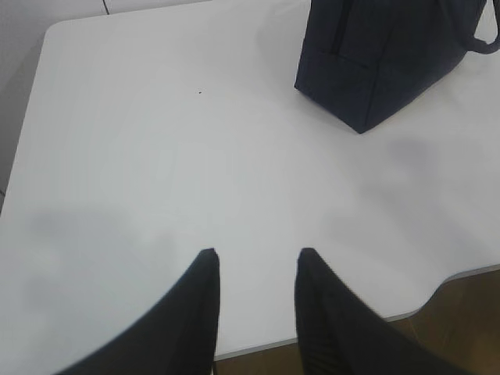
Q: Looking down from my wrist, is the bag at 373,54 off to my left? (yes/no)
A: no
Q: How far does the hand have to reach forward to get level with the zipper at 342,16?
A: Approximately 0.348 m.
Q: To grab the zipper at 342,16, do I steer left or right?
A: Right!
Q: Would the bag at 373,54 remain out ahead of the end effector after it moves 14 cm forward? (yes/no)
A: yes
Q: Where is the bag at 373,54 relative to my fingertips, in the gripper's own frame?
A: Right 0.129 m; up 0.047 m; forward 0.340 m.
